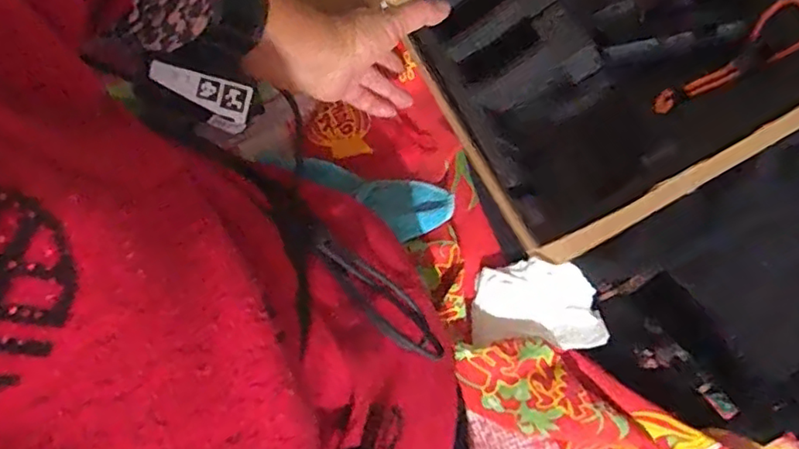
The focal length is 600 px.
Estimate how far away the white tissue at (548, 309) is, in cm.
54.8
